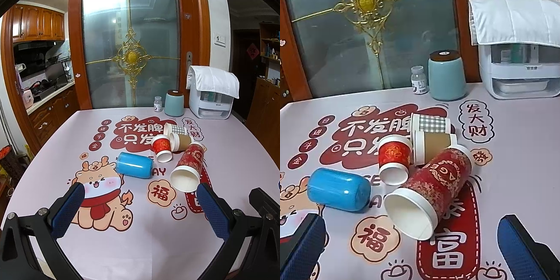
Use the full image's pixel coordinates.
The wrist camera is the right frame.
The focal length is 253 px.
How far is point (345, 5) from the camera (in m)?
0.77
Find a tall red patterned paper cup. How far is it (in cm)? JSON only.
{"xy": [430, 192], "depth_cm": 35.4}
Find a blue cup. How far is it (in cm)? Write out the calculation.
Pixel: (340, 189)
Edges: (335, 209), (342, 171)
Size in the image = √((342 - 335)² + (209 - 171)²) = 39 px
Physical size ≈ 6.9 cm
Depth = focal length · physical size / size in the image = 253 · 6.9 / 39 = 44.8 cm
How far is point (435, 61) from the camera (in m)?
0.70
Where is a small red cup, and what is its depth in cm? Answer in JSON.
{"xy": [395, 159], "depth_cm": 46.7}
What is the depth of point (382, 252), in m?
0.37
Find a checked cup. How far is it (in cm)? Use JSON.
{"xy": [430, 122], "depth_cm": 54.6}
